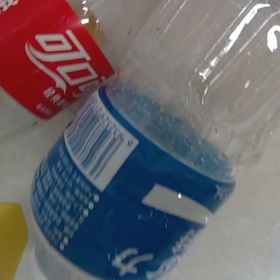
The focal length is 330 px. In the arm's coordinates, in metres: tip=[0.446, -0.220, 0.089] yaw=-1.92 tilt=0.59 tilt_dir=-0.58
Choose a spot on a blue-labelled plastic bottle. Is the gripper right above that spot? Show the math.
Blue-labelled plastic bottle: pixel (134, 179)
Going straight down, the gripper lands at: (187, 215)
Gap right in the picture ~ -0.016 m
Gap up in the picture ~ 0.012 m
Picture right, in the arm's axes = (cos(yaw), sin(yaw)) = (cos(-1.92), sin(-1.92)) = (-0.342, -0.940)
Picture up, in the arm's axes = (-sin(yaw), cos(yaw)) = (0.940, -0.342)
Move = gap right * picture right + gap up * picture up = -0.016 * (-0.342, -0.940) + 0.012 * (0.940, -0.342) = (0.017, 0.011) m
Target = tip + move = (0.446, -0.220) + (0.017, 0.011) = (0.463, -0.209) m
Distance to move = sqrt(0.017**2 + 0.011**2) = 0.02025 m
Lined up (within 0.02 m)? 0.02025 >= 0.02, so no
